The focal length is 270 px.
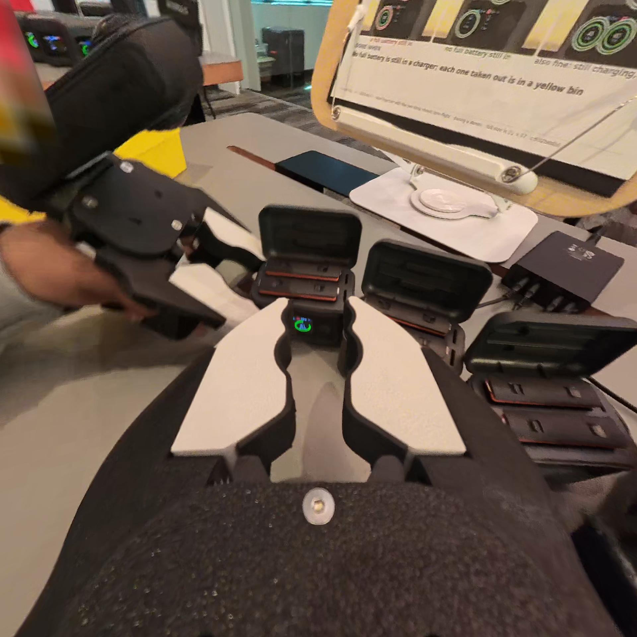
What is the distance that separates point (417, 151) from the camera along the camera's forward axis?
0.244 m

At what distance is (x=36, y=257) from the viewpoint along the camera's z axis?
14.6 centimetres

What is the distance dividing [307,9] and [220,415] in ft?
18.531

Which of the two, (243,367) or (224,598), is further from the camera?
(243,367)

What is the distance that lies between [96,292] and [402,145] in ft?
0.883

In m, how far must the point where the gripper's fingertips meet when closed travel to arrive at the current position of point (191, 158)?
0.474

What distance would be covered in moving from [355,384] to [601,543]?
17.6 centimetres

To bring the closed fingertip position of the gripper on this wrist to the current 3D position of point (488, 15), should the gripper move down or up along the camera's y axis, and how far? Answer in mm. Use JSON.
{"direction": "up", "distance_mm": 224}

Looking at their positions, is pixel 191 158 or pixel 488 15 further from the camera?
pixel 191 158

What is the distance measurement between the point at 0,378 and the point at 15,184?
0.161 m

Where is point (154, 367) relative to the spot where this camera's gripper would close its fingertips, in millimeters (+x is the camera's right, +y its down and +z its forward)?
(-128, 47, 64)

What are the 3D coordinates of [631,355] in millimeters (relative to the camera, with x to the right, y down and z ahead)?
(266, 32, 228)

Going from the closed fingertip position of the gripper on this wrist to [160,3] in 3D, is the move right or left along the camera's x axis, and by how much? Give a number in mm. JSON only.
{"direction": "left", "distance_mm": 305}

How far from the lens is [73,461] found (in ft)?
0.545

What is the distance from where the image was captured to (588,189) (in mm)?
187

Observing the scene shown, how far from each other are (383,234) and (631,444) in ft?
0.898

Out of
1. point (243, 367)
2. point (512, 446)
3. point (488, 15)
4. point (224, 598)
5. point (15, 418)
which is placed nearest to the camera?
point (224, 598)

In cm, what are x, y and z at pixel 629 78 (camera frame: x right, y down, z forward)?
(19.4, -15.0, 16.7)

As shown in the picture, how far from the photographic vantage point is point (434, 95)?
0.774 ft

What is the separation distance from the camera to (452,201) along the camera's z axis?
0.367 m

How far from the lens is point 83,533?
49 mm

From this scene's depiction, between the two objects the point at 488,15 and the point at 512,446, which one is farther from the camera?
the point at 488,15

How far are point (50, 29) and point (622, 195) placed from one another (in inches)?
30.57

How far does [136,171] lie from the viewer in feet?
0.536

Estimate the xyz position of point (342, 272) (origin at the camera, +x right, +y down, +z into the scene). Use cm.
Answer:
(1.9, -3.5, 20.7)

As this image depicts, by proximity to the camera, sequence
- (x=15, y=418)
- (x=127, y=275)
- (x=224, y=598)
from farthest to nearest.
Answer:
(x=15, y=418)
(x=127, y=275)
(x=224, y=598)

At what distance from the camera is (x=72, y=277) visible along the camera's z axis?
150 mm
